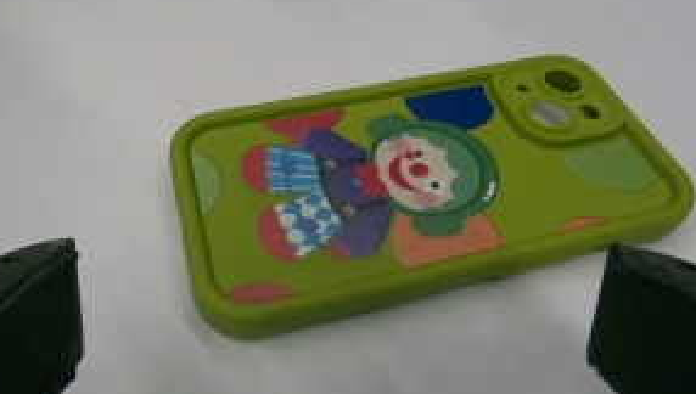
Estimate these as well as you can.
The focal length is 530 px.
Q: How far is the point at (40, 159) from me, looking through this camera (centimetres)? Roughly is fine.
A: 17
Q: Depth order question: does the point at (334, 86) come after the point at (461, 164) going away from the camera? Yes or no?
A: Yes
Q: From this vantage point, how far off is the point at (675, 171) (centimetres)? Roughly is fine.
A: 17
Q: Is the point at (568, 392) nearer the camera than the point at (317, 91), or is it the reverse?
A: point at (568, 392)
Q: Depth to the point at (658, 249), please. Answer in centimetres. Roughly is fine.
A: 17
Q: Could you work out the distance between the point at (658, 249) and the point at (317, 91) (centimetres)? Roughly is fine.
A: 12
